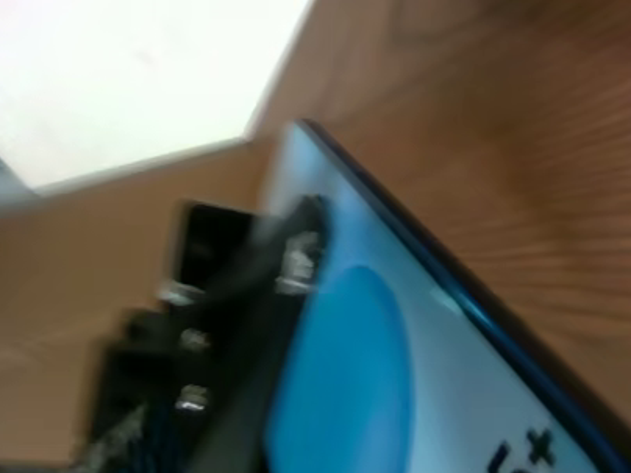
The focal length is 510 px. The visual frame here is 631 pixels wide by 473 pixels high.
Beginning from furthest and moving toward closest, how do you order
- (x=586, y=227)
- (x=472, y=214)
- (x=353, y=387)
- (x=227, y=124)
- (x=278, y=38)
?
(x=227, y=124) → (x=278, y=38) → (x=472, y=214) → (x=586, y=227) → (x=353, y=387)

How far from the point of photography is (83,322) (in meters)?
0.80

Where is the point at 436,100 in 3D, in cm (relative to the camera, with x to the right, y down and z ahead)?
(8.8, -9.8, 36.9)

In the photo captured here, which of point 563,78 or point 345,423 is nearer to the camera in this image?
point 345,423

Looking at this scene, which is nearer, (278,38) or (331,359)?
(331,359)

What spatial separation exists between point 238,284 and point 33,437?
809 mm

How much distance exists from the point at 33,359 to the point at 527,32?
2.657 feet

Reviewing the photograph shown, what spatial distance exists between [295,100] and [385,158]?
19.5 cm

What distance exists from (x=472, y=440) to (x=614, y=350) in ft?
0.91

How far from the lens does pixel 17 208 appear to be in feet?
2.60

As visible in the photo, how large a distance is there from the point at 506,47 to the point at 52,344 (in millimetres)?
774

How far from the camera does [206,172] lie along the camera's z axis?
868 millimetres

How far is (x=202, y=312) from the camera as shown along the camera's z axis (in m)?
0.16

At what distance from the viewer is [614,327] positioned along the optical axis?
0.945 ft

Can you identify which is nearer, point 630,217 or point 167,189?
point 630,217

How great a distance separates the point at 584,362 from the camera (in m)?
0.32

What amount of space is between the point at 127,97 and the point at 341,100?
23.8cm

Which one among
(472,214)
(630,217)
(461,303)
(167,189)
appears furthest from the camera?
(167,189)

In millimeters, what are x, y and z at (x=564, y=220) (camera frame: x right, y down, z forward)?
(146, -9, 297)

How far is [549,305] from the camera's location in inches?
13.03

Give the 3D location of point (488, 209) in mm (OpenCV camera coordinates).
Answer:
(121, -19, 356)

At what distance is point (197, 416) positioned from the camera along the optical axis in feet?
0.43

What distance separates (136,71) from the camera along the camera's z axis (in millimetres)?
504
